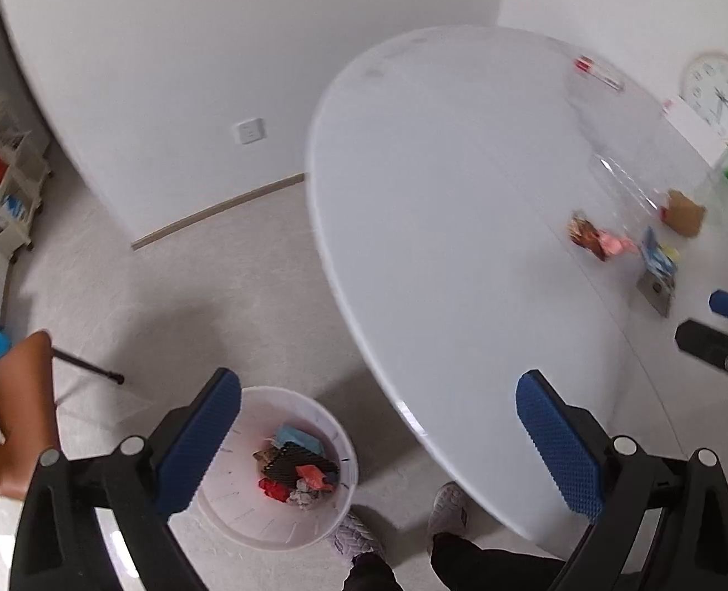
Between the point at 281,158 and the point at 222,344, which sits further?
the point at 281,158

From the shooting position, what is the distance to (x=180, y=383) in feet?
3.287

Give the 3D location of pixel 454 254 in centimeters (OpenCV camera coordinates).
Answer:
(8.8, -4.0, 32.3)

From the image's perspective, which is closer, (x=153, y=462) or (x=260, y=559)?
(x=153, y=462)

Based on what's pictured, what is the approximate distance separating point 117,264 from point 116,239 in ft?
0.496

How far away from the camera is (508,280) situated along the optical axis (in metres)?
0.311

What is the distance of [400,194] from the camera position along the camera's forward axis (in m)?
0.358

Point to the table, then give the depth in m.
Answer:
[440, 199], 0.357 m

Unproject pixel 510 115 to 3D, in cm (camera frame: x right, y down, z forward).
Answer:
(22.8, -28.2, 44.8)

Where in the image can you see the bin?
(273, 468)

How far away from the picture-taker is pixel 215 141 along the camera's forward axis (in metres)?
1.049

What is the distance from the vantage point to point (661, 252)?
0.967 feet

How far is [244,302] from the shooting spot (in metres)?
1.139

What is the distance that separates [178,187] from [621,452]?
140.0 centimetres

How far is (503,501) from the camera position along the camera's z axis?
0.722 ft

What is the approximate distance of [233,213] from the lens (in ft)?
4.339

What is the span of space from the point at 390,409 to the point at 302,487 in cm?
45.2

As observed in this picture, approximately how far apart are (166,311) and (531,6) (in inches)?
70.26

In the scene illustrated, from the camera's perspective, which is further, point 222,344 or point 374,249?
point 222,344
